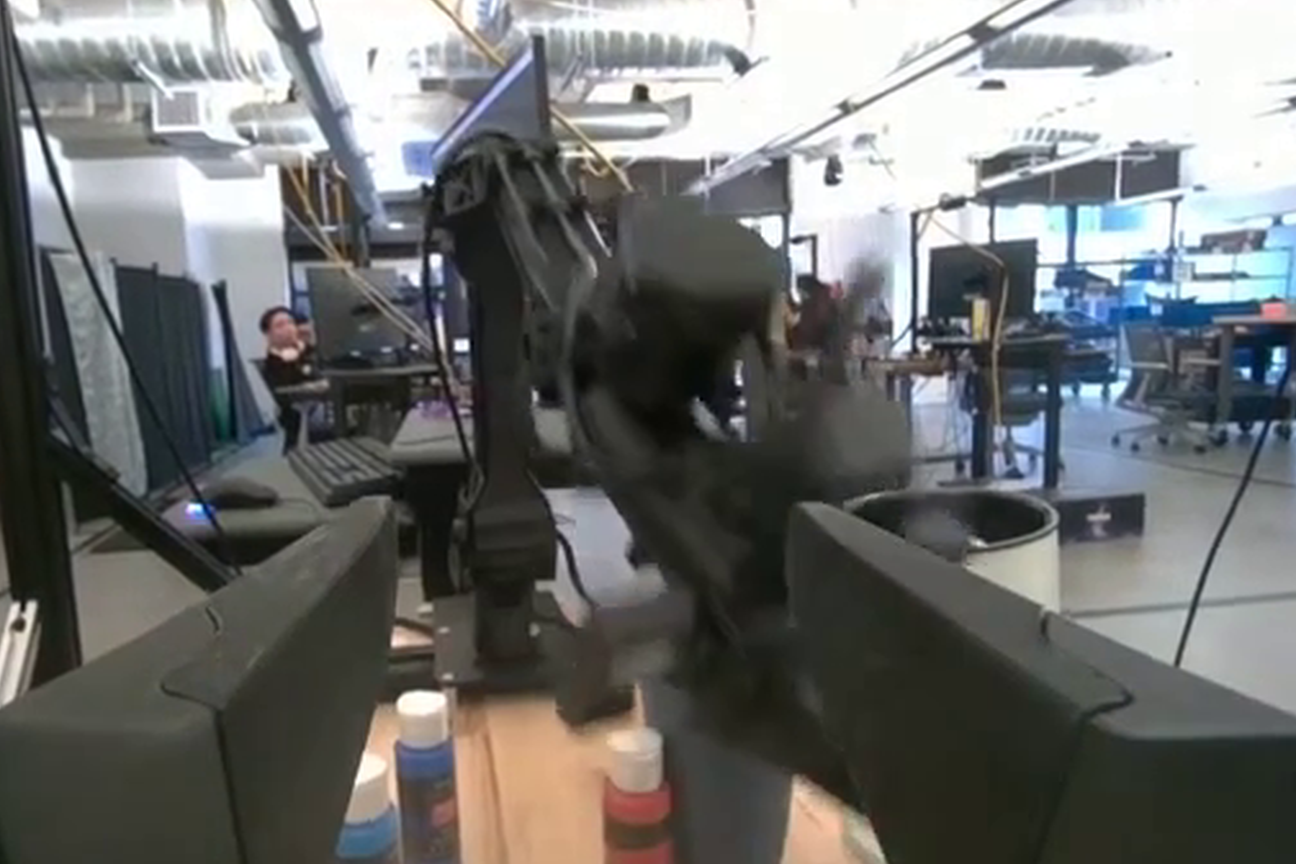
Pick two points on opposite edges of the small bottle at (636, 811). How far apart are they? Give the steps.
Actual size: about 3.1 cm
Edges: (605, 811), (669, 811)
Size in pixels = 669 - 605 = 64 px
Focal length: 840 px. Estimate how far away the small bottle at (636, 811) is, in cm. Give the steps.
Distance from the camera = focal length * actual size / size in pixels = 840 * 3.1 / 64 = 40.7 cm
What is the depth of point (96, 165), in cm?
513.9
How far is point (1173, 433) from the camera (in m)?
5.028
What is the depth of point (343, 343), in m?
3.780
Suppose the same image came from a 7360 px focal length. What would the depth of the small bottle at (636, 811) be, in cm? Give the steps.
Distance from the camera = focal length * actual size / size in pixels = 7360 * 3.1 / 64 = 356.5 cm
